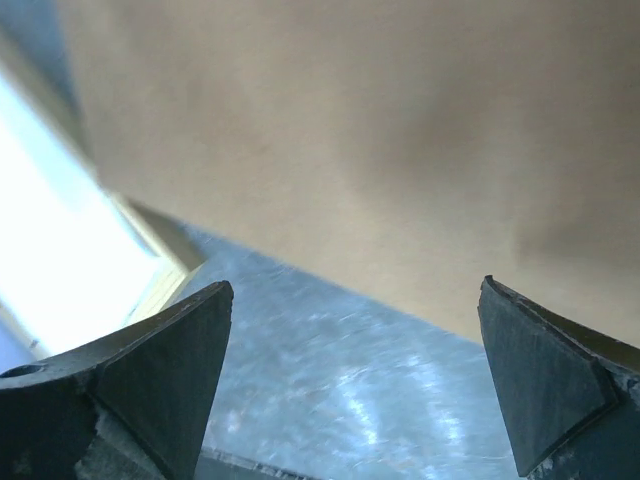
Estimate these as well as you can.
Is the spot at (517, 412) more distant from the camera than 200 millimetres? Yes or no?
No.
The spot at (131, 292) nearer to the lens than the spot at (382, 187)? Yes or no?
No.
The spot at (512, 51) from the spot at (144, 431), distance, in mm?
140
